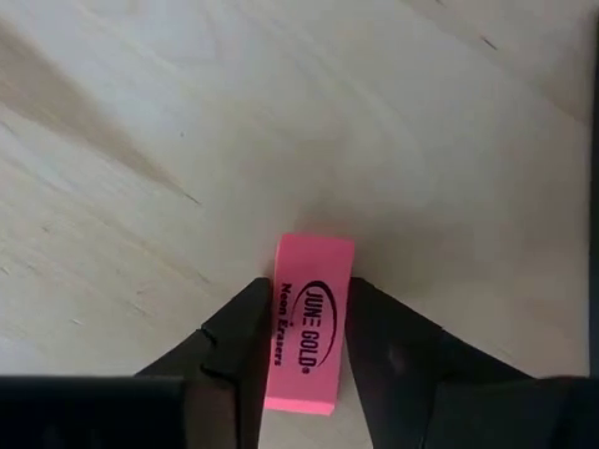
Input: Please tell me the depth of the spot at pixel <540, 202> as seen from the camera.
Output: Roughly 11.2 cm from the viewpoint.
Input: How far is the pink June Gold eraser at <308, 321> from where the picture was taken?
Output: Looks like 9.9 cm.
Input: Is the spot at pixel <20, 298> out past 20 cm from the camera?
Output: No.
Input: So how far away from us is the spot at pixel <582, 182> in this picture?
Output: That's 11.2 cm.
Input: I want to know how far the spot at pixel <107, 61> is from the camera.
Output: Estimated at 10.0 cm.
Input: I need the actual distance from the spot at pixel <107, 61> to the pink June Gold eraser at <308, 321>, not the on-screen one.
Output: Close to 8.3 cm.
